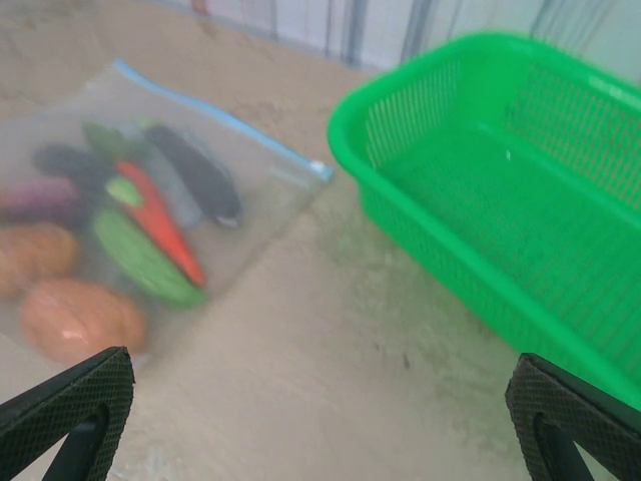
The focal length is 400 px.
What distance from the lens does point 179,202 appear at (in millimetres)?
391

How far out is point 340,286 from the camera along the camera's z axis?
344 millimetres

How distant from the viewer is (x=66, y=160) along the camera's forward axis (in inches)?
16.49

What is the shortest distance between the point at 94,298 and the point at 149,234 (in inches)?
3.05

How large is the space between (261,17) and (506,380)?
0.57 m

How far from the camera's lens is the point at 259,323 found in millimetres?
324

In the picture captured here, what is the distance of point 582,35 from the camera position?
0.41m

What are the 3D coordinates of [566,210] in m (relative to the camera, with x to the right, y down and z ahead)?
(0.248, -0.027, 0.392)

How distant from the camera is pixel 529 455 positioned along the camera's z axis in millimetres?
87

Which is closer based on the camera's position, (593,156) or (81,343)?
(81,343)

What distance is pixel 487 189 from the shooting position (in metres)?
0.40

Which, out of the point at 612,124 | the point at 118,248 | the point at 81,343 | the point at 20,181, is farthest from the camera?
the point at 20,181

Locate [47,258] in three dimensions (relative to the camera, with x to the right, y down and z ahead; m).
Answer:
(-0.209, 0.015, 0.302)

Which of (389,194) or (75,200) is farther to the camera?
(75,200)

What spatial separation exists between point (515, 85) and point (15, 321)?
0.52m

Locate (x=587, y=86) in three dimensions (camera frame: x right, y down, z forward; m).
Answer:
(0.254, -0.142, 0.368)

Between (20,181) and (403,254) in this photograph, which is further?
(20,181)

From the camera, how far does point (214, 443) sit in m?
0.28

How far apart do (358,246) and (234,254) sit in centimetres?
11.4

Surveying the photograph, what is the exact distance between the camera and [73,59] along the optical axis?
1.703 feet

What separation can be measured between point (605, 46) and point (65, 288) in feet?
1.81

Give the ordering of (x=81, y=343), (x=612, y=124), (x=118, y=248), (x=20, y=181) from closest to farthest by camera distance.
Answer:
(x=81, y=343), (x=118, y=248), (x=612, y=124), (x=20, y=181)

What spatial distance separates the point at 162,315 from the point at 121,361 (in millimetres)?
251
